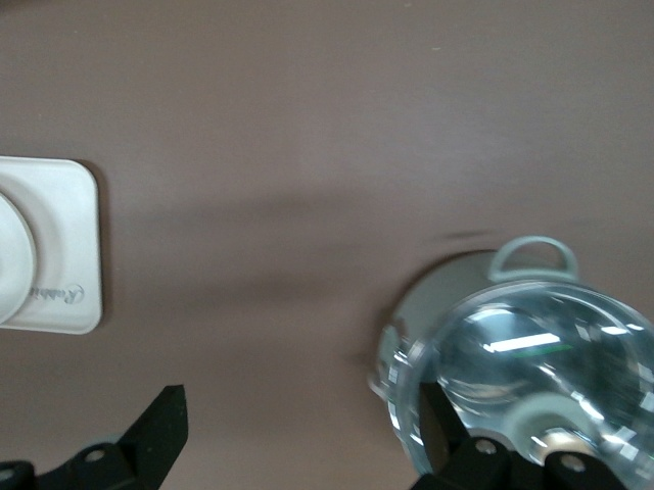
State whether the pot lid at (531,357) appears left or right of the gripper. Right
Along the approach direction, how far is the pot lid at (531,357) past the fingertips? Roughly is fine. Roughly 10in
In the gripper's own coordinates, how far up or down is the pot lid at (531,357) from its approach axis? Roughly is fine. Down 4in
